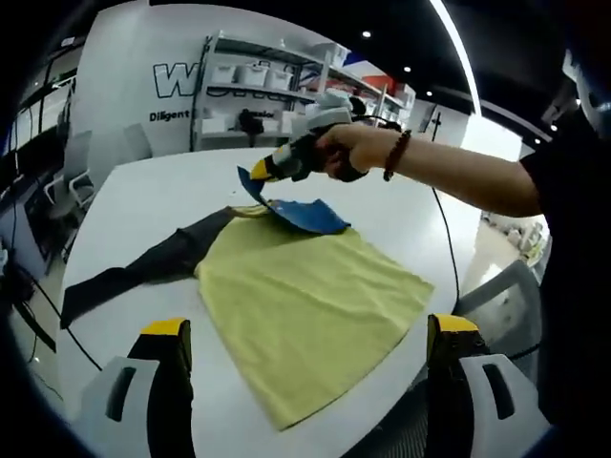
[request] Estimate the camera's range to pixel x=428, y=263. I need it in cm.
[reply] 42.1
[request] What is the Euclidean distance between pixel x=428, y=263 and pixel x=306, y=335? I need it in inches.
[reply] 13.6
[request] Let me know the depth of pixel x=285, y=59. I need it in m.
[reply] 2.092
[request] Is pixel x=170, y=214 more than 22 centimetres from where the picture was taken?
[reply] Yes
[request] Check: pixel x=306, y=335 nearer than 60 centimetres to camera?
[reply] Yes
